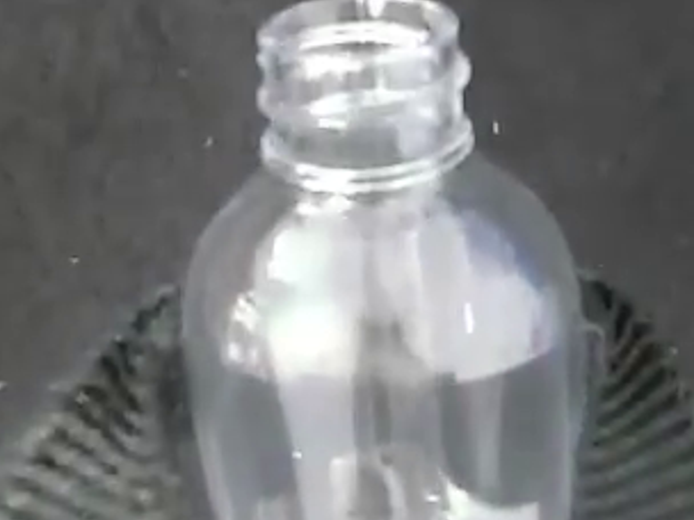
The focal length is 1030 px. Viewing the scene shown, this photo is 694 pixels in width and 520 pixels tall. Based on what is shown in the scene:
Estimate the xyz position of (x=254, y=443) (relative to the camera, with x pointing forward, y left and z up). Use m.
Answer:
(0.108, 0.009, -0.019)

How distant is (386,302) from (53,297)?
8.1cm

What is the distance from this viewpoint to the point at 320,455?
0.11 m

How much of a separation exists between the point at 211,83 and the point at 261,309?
2.47 inches

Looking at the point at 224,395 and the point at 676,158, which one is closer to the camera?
the point at 224,395

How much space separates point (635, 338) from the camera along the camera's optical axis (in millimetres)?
111

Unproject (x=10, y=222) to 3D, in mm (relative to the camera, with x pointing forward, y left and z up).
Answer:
(166, 52, 6)

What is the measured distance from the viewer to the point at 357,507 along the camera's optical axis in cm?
10.8

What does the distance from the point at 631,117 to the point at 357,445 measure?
0.252 feet

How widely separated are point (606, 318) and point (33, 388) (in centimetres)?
9.7

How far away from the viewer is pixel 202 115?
0.16m

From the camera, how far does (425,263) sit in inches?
4.11

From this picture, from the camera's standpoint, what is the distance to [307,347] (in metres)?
0.10

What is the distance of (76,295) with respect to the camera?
0.17m

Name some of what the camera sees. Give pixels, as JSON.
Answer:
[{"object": "clear uncapped bottle", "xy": [380, 350]}]

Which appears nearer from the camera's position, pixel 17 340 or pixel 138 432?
pixel 138 432

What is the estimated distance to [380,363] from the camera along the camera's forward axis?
0.10 metres
